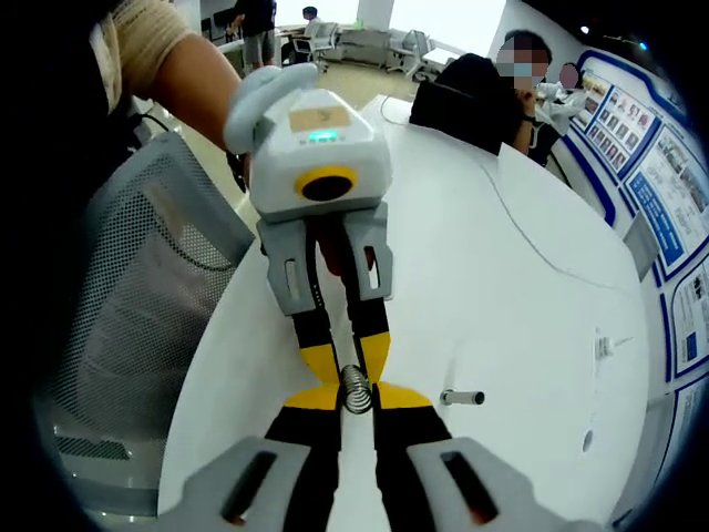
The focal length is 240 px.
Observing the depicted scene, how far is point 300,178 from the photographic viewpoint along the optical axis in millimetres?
88

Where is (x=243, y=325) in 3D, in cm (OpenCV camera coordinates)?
(-11.4, 5.1, 20.8)

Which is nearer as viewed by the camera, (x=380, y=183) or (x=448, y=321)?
(x=380, y=183)

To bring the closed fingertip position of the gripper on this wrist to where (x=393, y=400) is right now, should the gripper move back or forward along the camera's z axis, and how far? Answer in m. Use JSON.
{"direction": "back", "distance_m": 0.038}

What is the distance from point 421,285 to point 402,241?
5.9 cm

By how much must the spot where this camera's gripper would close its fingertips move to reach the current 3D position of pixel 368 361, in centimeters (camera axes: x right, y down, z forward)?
(0.2, -0.5, 1.8)

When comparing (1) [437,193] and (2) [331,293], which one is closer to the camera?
(2) [331,293]

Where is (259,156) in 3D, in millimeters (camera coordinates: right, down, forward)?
(-41, -48, 81)

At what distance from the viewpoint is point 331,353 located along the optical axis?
0.140m

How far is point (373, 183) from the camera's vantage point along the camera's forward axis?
0.354 ft

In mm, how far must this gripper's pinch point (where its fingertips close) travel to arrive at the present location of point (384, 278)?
63

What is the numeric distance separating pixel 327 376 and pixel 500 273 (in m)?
0.259

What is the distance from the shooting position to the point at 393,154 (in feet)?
1.173

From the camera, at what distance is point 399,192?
0.313 m

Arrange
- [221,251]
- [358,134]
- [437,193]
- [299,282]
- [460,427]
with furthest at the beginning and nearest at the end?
[437,193] → [221,251] → [460,427] → [299,282] → [358,134]

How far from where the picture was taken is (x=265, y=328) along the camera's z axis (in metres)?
0.210

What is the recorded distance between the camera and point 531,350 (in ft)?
0.751

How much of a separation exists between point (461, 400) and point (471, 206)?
27.9cm

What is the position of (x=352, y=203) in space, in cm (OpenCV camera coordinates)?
(-0.3, -4.1, 13.1)

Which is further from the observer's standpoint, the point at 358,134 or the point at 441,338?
the point at 441,338

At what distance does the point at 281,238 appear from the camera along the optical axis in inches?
5.38

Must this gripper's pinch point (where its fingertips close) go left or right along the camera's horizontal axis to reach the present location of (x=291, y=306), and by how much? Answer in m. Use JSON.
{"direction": "left", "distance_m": 0.045}

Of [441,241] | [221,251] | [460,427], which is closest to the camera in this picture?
[460,427]

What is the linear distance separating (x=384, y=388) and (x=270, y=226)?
0.112m

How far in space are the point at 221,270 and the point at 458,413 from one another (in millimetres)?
332

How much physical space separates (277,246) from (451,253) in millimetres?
218

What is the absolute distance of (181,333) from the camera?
0.221 metres
